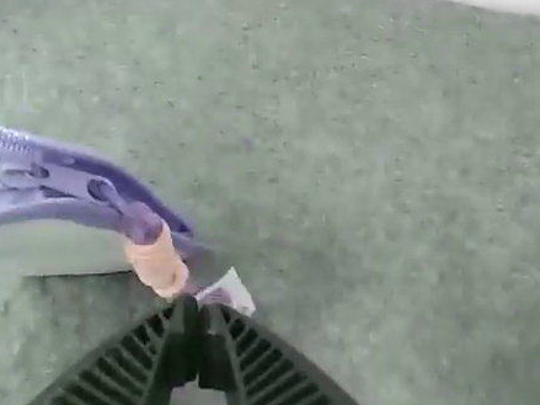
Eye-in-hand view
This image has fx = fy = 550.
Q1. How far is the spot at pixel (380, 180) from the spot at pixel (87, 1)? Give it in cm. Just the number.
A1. 28.2

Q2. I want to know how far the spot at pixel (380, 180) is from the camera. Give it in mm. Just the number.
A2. 356

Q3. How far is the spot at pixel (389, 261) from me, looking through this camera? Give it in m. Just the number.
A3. 0.327

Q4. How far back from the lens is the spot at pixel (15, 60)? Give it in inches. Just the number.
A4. 16.7

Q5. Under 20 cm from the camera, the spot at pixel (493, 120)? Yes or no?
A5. no

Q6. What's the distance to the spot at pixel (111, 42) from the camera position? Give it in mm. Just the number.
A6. 429

